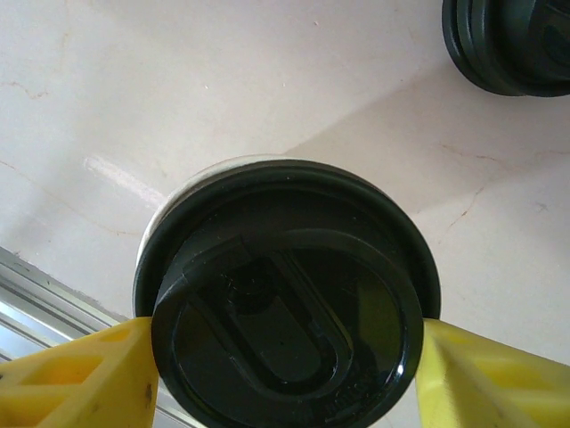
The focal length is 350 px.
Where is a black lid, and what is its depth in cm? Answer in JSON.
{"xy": [288, 323], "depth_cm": 9.4}
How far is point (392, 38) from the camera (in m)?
0.188
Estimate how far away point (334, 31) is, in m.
0.188
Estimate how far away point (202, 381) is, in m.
0.097
